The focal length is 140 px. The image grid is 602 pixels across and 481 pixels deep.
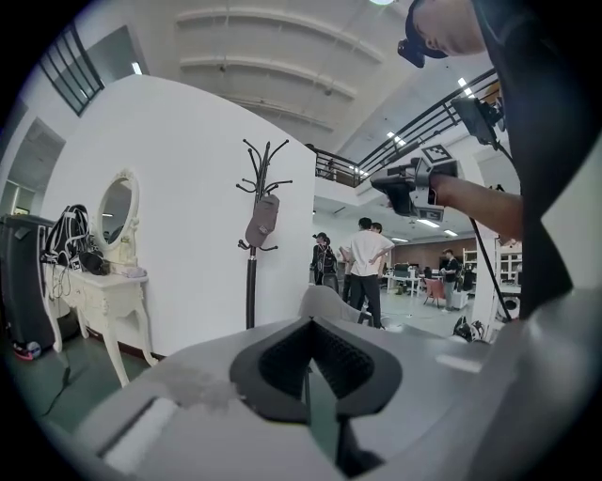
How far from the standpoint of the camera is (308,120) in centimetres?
451.4

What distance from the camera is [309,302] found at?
989 mm

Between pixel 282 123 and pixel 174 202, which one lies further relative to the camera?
pixel 282 123

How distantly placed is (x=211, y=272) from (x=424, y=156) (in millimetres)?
1204

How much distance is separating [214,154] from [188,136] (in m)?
0.368

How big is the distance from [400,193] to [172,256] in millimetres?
1285

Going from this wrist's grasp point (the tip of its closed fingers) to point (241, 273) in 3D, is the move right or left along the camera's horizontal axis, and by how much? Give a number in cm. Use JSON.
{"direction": "left", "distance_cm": 46.4}

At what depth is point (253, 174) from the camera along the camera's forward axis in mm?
1068

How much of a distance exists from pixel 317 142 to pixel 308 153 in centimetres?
572.0

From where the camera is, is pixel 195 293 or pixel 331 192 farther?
pixel 331 192

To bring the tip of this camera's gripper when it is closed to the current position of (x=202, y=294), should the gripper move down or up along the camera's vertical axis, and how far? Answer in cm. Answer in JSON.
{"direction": "down", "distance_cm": 31.6}

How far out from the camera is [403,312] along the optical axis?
2918 mm

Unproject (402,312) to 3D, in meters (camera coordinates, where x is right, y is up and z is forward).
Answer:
(2.449, -1.743, 2.914)

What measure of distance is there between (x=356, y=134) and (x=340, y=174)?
5.812ft

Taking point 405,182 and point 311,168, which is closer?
point 405,182

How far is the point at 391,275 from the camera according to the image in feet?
16.399

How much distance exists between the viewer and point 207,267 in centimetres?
88.6

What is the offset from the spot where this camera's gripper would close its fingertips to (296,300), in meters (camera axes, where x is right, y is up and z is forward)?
(-0.063, -0.401, 0.961)

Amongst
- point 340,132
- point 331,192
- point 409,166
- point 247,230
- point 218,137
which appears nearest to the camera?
point 409,166

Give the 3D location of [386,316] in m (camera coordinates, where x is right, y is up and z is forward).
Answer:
(1.866, -1.672, 2.746)

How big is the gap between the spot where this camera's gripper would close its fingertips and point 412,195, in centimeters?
31.6

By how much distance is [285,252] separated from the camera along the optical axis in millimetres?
1080

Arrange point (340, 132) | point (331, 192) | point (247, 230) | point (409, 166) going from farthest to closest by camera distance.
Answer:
point (340, 132), point (331, 192), point (247, 230), point (409, 166)

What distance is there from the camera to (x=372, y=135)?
4115 mm

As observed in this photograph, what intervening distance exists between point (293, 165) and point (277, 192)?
12.61 inches

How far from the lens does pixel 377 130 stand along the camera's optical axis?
3867 millimetres

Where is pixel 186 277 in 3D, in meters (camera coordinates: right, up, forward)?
(-0.824, -0.247, 0.819)
